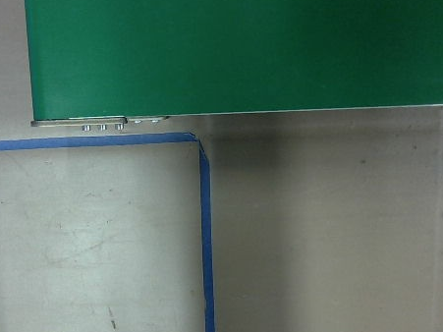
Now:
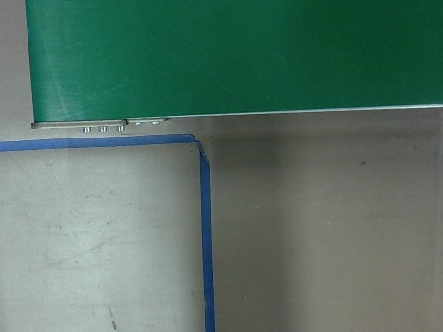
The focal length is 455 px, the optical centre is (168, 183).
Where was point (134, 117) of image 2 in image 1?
[133, 115]
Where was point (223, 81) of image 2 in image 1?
[222, 79]
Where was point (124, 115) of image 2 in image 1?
[123, 113]
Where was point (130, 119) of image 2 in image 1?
[129, 117]
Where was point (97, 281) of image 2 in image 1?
[97, 280]
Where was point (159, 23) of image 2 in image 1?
[159, 21]
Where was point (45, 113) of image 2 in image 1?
[45, 111]
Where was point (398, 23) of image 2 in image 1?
[397, 21]
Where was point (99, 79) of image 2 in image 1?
[99, 77]
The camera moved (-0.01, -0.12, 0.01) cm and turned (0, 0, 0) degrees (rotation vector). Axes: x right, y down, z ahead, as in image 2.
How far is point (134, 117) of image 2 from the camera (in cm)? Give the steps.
In image 1: (133, 115)
Lens distortion: small
Without the rotation = (133, 115) rotated by (0, 0, 0) degrees = (133, 115)
Shift in y = 115 − 117 = -2 px, too small to triangulate
Depth ≈ 38.3 cm
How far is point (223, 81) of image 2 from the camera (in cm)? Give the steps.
In image 1: (222, 79)
Lens distortion: small
Without the rotation = (222, 79) rotated by (0, 0, 0) degrees = (222, 79)
Shift in y = 79 − 81 = -2 px, too small to triangulate
Depth ≈ 38.0 cm
